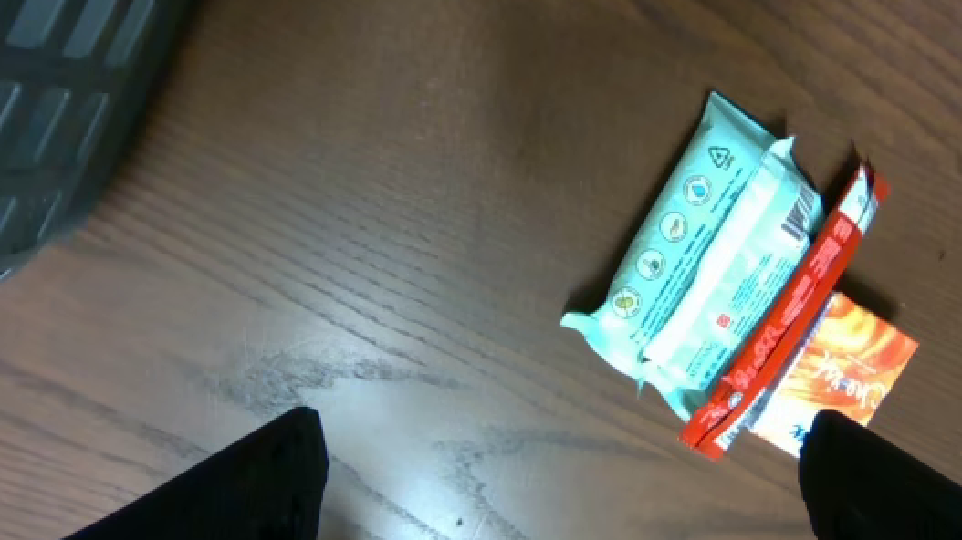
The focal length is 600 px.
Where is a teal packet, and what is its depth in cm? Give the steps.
Pixel: (720, 247)
Edge pixels: (626, 373), (780, 140)
Size in the image = √((780 − 626)² + (373 − 140)²) = 279 px
Physical size ≈ 12.3 cm
Distance = focal length × physical size / size in the image = 600 × 12.3 / 279 = 26.5 cm
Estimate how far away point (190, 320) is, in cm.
25.3
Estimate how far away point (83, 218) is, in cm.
23.9
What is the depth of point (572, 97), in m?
0.263
